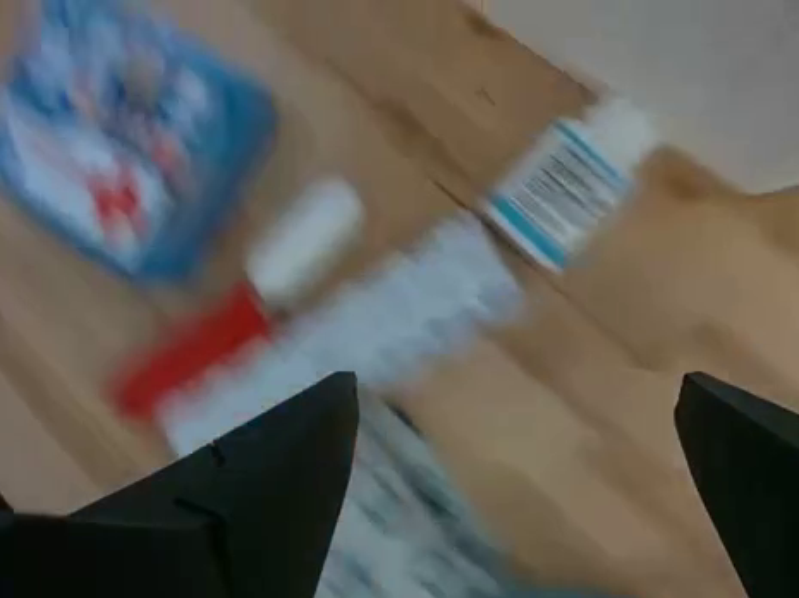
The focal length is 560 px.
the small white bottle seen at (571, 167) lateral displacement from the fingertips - Right by 39 mm.
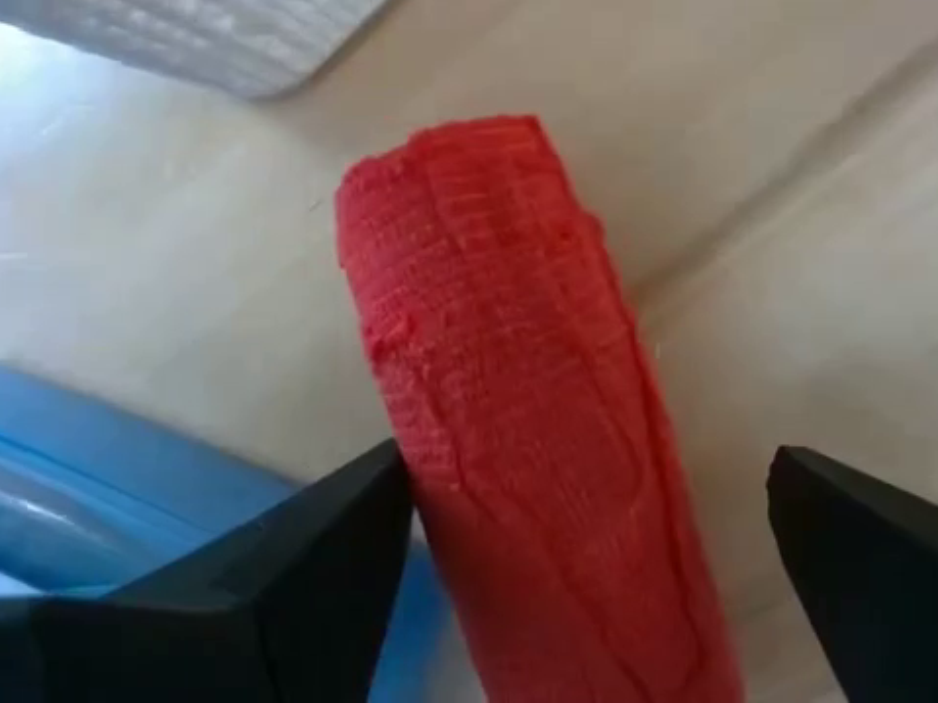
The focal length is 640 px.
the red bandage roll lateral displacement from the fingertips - Left by 13 mm.
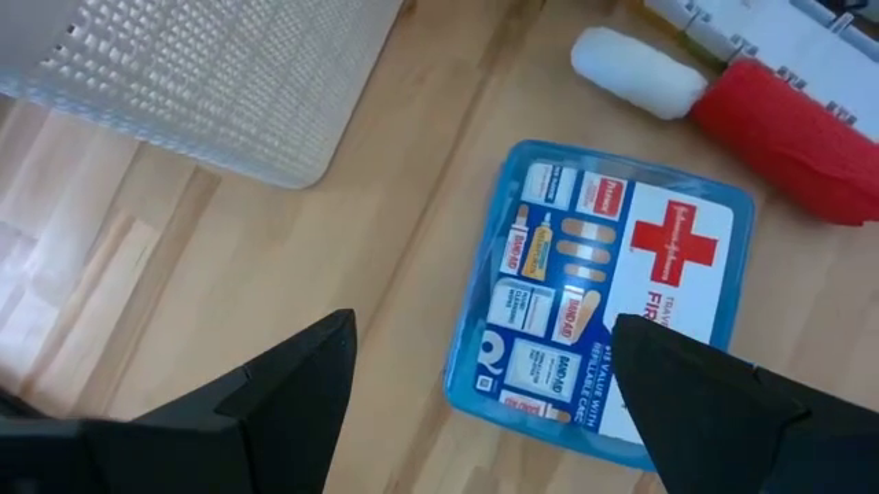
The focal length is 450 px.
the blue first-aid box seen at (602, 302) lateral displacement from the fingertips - Right by 72 mm.
